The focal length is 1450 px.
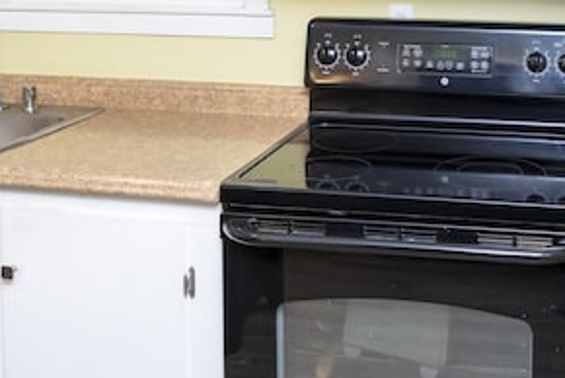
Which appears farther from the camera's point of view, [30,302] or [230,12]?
[230,12]

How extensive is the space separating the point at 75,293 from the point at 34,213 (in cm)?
18

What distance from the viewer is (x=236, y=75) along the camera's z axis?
3.58 metres

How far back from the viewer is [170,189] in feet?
9.20

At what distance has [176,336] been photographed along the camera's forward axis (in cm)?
287

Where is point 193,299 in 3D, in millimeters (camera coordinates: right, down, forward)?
(-174, 217, 2855)

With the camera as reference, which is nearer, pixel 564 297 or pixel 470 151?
pixel 564 297

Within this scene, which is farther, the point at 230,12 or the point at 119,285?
the point at 230,12

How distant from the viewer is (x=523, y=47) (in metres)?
3.23

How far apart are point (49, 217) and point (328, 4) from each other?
0.95 m

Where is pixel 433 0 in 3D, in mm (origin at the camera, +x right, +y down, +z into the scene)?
(348, -436, 3414)

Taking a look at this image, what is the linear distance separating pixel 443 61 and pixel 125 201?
0.84 m

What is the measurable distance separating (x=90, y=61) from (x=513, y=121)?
3.63 feet

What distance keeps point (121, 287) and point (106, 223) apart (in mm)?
133

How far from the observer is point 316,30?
3.37 m

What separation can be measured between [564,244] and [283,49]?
3.71 feet

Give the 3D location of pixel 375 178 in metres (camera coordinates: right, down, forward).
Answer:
(0.18, -0.02, 2.84)

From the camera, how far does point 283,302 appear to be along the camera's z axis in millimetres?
2755

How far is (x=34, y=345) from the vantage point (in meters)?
2.95

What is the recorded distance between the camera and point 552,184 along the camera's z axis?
9.29ft

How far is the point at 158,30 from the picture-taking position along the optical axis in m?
3.62
